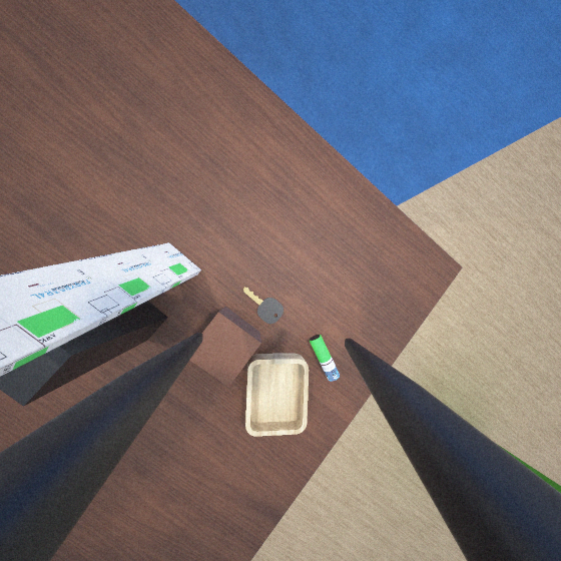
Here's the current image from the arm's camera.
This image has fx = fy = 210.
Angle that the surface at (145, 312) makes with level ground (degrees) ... 90°
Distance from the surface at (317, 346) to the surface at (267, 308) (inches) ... 3 inches
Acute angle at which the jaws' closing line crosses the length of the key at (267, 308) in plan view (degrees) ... 39°
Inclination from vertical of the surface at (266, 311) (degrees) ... 90°
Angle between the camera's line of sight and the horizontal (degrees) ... 83°
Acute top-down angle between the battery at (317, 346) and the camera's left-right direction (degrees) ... 64°
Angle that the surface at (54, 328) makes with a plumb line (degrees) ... 24°
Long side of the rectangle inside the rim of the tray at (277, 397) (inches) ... 3 inches
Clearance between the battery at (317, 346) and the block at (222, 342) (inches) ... 2 inches
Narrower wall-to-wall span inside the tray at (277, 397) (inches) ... 2 inches
